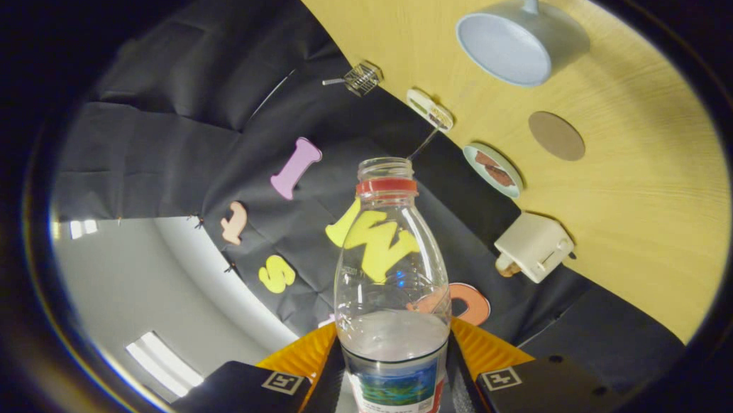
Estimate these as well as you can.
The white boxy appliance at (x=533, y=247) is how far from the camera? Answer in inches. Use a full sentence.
Seen from the camera, the white boxy appliance at (x=533, y=247) lies at a depth of 17.3in.
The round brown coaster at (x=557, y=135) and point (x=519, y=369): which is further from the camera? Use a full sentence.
Of the round brown coaster at (x=557, y=135) and point (x=519, y=369), the more remote from the camera is the round brown coaster at (x=557, y=135).
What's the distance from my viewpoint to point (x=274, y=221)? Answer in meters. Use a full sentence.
From the viewpoint of this photo, point (x=274, y=221) is 1.072m away.
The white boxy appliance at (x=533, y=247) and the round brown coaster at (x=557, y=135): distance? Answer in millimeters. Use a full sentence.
The white boxy appliance at (x=533, y=247) and the round brown coaster at (x=557, y=135) are 348mm apart.
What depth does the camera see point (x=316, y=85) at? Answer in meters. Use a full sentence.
The distance from the camera to point (x=316, y=85) is 0.881m.
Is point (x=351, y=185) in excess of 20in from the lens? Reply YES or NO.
YES
